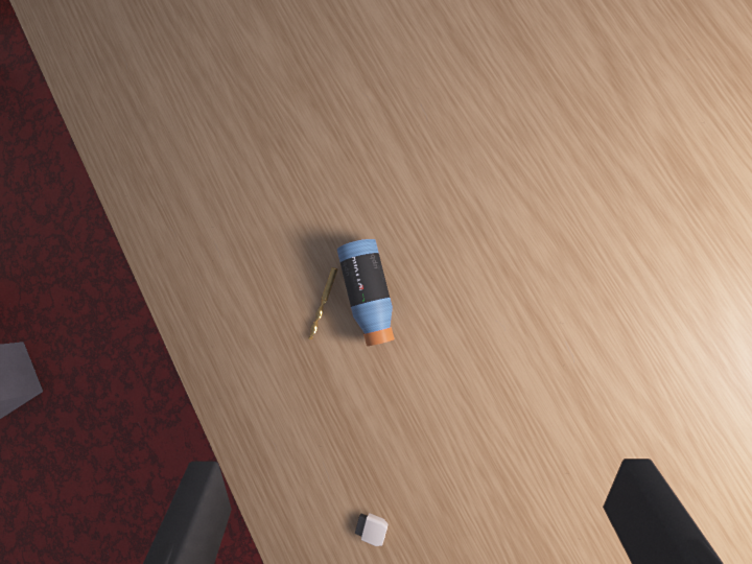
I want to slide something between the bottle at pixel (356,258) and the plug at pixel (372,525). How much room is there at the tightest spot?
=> roughly 0.183 m
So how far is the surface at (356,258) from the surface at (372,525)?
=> roughly 0.283 m
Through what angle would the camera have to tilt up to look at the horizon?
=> roughly 76°
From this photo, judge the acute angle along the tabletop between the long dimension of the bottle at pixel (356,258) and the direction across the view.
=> roughly 76°
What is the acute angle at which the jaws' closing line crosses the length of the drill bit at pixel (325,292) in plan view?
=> roughly 70°
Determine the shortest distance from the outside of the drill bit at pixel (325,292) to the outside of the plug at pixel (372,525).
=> roughly 0.195 m
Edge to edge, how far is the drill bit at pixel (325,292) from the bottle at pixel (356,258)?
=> roughly 0.015 m
